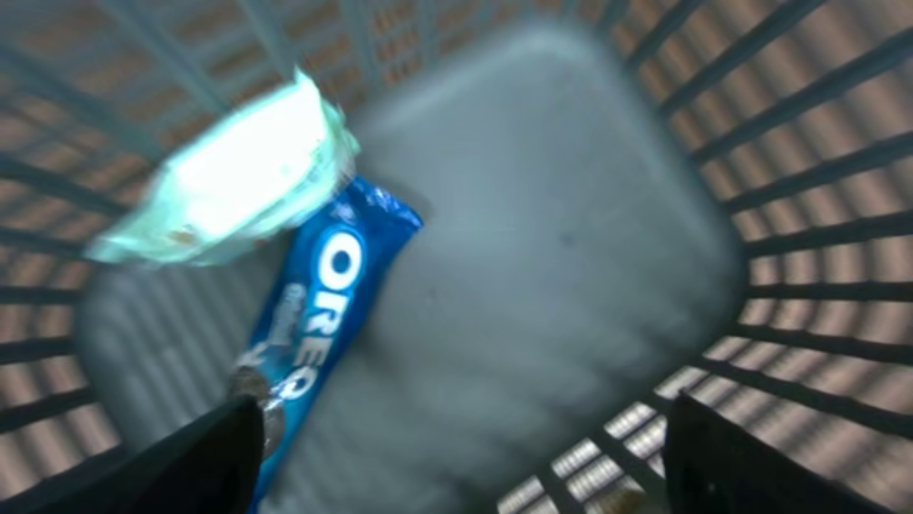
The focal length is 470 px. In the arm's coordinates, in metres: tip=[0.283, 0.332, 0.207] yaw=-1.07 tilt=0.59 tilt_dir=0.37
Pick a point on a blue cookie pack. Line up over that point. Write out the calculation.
Blue cookie pack: at (280, 369)
Going straight down, the gripper lands at: (429, 354)
Offset right in the picture ≈ -0.072 m
Offset up in the picture ≈ -0.003 m
Picture right, in the arm's axes = (cos(yaw), sin(yaw)) = (cos(-1.07), sin(-1.07)) = (0.480, -0.877)
Picture up, in the arm's axes = (-sin(yaw), cos(yaw)) = (0.877, 0.480)
Move = offset right · picture right + offset up · picture up = -0.072 · (0.480, -0.877) + (-0.003) · (0.877, 0.480) = (-0.037, 0.062) m
New position = tip + move = (0.283, 0.332) + (-0.037, 0.062) = (0.246, 0.394) m
Length of the move = √((-0.037)² + 0.062²) = 0.072 m
Lined up to begin with (within 0.02 m)? 0.072 ≥ 0.02, so no
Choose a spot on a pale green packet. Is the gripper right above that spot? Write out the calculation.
Pale green packet: at (246, 183)
Going straight down, the gripper lands at: (429, 354)
Offset right in the picture ≈ -0.090 m
Offset up in the picture ≈ 0.085 m
Picture right, in the arm's axes = (cos(yaw), sin(yaw)) = (cos(-1.07), sin(-1.07)) = (0.480, -0.877)
Picture up, in the arm's axes = (-sin(yaw), cos(yaw)) = (0.877, 0.480)
Move = offset right · picture right + offset up · picture up = -0.090 · (0.480, -0.877) + 0.085 · (0.877, 0.480) = (0.031, 0.120) m
New position = tip + move = (0.283, 0.332) + (0.031, 0.120) = (0.314, 0.452) m
Length of the move = √(0.031² + 0.120²) = 0.124 m
Lined up (within 0.02 m)? 0.124 ≥ 0.02, so no
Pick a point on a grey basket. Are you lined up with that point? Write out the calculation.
Grey basket: at (731, 100)
Going straight down, the gripper lands at: (429, 354)
Offset right in the picture ≈ 0.152 m
Offset up in the picture ≈ 0.134 m
Picture right, in the arm's axes = (cos(yaw), sin(yaw)) = (cos(-1.07), sin(-1.07)) = (0.480, -0.877)
Picture up, in the arm's axes = (-sin(yaw), cos(yaw)) = (0.877, 0.480)
Move = offset right · picture right + offset up · picture up = 0.152 · (0.480, -0.877) + 0.134 · (0.877, 0.480) = (0.190, -0.069) m
New position = tip + move = (0.283, 0.332) + (0.190, -0.069) = (0.473, 0.263) m
Length of the move = √(0.190² + (-0.069)²) = 0.202 m
Lined up (within 0.02 m)? 0.202 ≥ 0.02, so no
